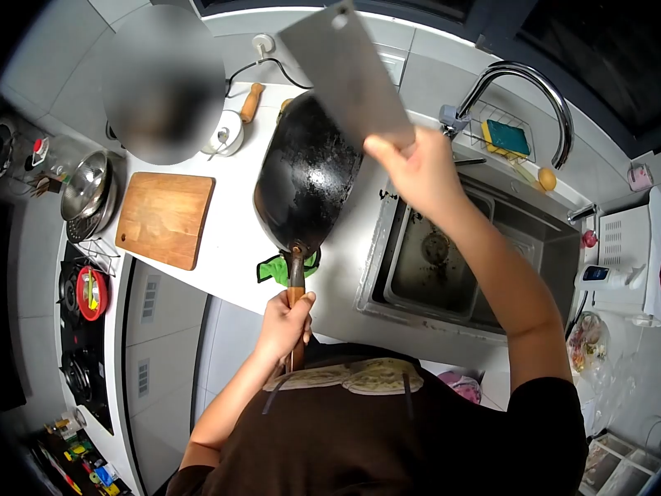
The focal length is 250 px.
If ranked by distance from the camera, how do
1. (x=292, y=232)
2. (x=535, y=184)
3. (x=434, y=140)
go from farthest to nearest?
1. (x=535, y=184)
2. (x=292, y=232)
3. (x=434, y=140)

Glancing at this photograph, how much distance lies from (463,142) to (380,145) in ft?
1.624

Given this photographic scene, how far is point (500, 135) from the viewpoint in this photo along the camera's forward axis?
396 mm

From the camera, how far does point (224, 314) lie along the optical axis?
1.438 metres

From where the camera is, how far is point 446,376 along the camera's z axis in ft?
3.820

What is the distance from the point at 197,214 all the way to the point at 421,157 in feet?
1.779

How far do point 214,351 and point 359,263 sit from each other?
1376 mm

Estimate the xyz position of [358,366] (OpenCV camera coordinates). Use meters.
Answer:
(0.029, 0.129, 0.254)

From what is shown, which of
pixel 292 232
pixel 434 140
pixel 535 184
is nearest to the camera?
pixel 434 140

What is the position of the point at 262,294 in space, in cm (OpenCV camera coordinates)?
(-15.5, 10.5, 56.0)

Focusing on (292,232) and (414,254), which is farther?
(414,254)

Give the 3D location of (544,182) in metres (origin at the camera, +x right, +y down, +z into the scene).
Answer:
(0.609, -0.192, 0.515)

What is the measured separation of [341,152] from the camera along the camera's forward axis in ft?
0.907

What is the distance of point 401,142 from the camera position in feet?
0.771

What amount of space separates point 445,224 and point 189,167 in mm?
659

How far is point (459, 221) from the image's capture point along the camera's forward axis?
225 millimetres

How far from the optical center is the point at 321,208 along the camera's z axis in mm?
302

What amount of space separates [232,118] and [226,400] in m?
0.654

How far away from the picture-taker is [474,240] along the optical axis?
0.228m

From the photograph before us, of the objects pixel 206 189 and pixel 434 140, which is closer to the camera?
pixel 434 140

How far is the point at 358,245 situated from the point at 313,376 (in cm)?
35.5

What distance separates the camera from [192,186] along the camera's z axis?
1.912 ft
